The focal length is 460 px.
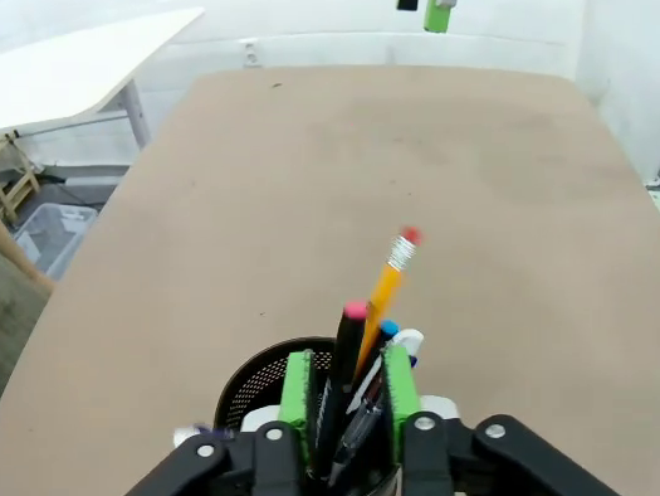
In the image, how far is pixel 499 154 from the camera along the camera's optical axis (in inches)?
18.46

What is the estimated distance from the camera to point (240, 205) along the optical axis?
42.6cm

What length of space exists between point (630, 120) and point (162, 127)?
1638 millimetres

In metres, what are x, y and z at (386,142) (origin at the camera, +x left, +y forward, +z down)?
(-0.062, 0.491, -0.116)

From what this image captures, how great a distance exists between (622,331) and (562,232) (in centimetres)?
11.3

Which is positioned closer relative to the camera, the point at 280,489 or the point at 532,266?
the point at 280,489

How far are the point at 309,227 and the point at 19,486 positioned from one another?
12.55 inches

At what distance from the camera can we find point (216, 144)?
1.666 ft

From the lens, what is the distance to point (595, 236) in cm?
37.4

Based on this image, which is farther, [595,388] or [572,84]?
[572,84]

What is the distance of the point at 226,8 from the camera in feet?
4.401

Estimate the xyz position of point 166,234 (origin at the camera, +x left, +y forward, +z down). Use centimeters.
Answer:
(15.2, 40.5, -1.2)

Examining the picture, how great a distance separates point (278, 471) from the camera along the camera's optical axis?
8.8cm

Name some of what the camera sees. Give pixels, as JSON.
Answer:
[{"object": "blue-ended pen", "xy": [390, 329]}, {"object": "dark pen", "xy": [346, 341]}, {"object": "eraser-tipped pencil", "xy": [390, 282]}]

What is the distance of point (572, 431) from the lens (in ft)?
0.825

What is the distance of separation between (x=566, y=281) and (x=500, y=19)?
4.092 feet

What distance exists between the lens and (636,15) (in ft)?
3.712

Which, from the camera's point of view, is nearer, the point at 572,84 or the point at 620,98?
the point at 572,84
